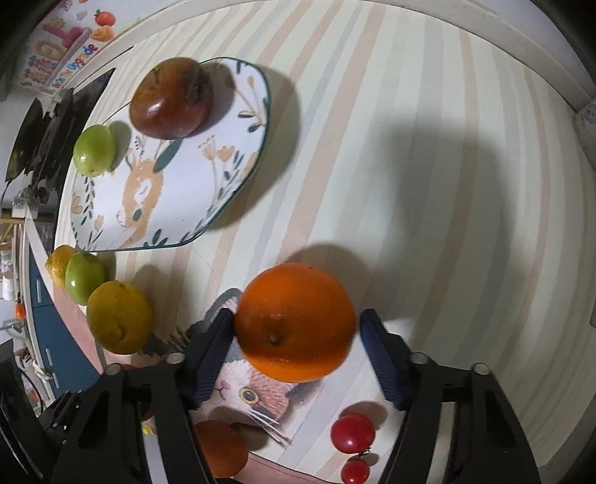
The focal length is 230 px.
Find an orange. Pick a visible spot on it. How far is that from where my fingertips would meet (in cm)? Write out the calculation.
Where the fingertips would meet: pixel (298, 317), depth: about 12.9 cm
Orange: pixel (294, 321), depth: about 9.4 cm
Forward = object depth - fingertip depth = 9.4 - 12.9 = -3.5 cm
Right of the fingertips: about -0.2 cm
Down from the fingertips: about -0.8 cm
Straight-line distance = sqrt(forward^2 + right^2 + down^2) = sqrt((-3.5)^2 + (-0.2)^2 + (-0.8)^2) = 3.6 cm
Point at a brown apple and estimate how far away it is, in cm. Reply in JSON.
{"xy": [172, 101], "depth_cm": 10.6}
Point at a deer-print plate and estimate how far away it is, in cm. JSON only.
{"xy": [162, 194], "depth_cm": 16.0}
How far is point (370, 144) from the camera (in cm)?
13.1
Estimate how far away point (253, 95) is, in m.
0.127
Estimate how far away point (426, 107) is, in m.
0.120
